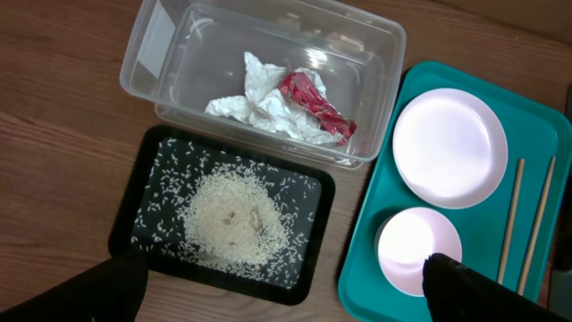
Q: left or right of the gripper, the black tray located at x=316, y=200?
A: Right
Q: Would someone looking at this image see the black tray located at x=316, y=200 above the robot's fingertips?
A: Yes
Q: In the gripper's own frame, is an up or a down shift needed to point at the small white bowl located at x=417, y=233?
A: Down
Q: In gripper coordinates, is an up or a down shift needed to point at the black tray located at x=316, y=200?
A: Down
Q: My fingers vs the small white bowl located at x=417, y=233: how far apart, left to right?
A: 20.2 centimeters to the right
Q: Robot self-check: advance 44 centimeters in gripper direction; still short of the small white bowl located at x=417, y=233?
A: No
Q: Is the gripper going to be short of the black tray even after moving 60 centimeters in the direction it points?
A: No
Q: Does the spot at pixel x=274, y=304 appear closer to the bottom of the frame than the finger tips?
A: Yes
